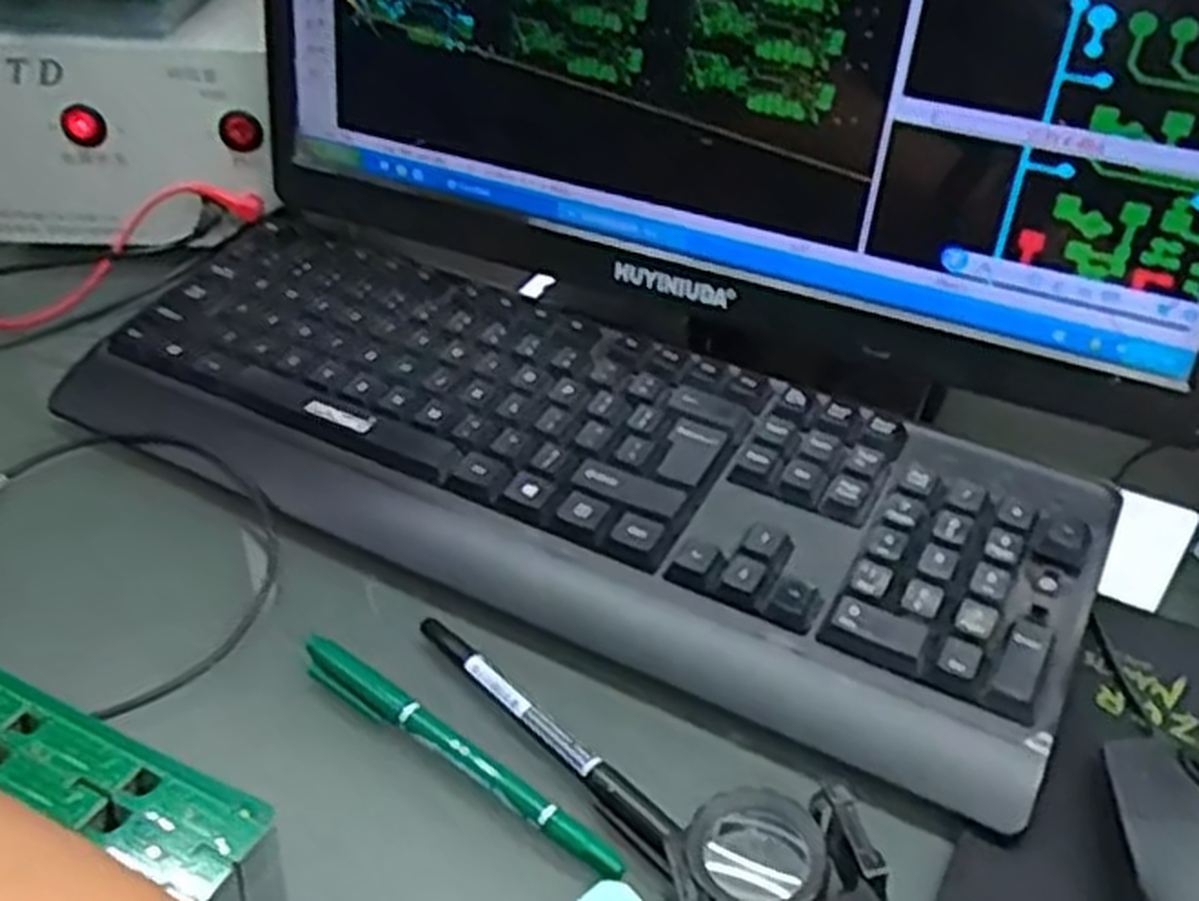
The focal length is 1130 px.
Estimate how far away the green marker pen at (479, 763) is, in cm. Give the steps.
Edge pixels: (305, 644), (625, 874)
Physical size across the view ≈ 13.0 cm
Size in the image = √((625 - 305)² + (874 - 644)²) = 394 px
Distance = focal length × physical size / size in the image = 1130 × 13.0 / 394 = 37.3 cm
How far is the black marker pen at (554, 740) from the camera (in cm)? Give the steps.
Edge pixels: (423, 619), (669, 867)
Physical size across the view ≈ 12.0 cm
Size in the image = √((669 - 423)² + (867 - 619)²) = 349 px
Distance = focal length × physical size / size in the image = 1130 × 12.0 / 349 = 38.9 cm
